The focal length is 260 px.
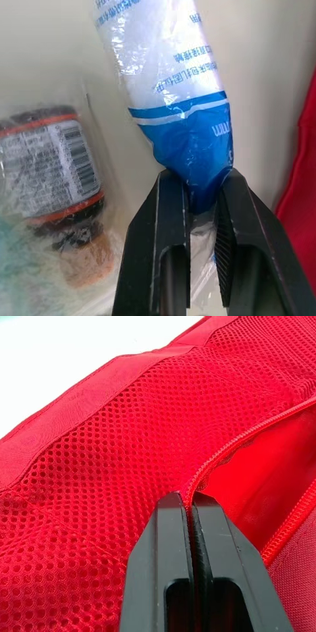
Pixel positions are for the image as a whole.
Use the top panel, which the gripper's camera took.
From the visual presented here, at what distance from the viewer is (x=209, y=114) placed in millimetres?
75

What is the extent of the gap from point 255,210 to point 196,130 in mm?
27

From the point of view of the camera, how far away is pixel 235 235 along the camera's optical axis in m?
0.06

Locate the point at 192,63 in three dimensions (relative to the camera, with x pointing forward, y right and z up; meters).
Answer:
(0.075, 0.010, 0.028)

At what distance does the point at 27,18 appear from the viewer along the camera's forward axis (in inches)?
3.55

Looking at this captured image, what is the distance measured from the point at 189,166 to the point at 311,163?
0.203 ft

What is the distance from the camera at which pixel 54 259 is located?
0.292 feet

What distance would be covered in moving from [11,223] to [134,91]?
6.0 cm

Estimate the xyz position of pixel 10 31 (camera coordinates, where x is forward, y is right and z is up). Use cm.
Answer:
(9.0, -5.1, 4.4)

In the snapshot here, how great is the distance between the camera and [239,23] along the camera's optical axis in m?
0.10

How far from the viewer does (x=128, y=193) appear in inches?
3.81

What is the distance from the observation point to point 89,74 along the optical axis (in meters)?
0.09

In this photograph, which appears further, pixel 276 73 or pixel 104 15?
pixel 276 73

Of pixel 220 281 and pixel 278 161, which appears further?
pixel 278 161

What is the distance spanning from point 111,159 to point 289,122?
0.07 metres

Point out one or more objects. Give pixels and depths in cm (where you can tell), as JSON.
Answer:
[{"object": "white-and-blue wrapped roll", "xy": [173, 78], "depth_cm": 7.5}, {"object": "clear bag", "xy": [54, 171]}]

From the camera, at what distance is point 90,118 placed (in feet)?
0.30

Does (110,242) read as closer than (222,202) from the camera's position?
No
